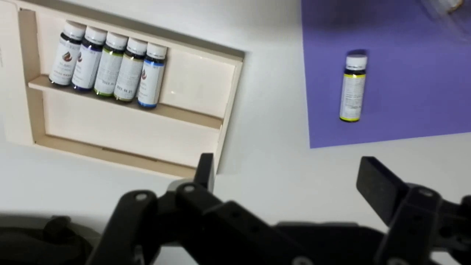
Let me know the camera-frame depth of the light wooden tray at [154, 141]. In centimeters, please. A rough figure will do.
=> 38cm, roughly.
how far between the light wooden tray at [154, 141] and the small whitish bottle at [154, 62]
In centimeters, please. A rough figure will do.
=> About 12cm.
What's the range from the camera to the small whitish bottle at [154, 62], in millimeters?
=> About 314mm.
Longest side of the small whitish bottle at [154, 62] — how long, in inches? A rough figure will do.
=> About 3in, I think.
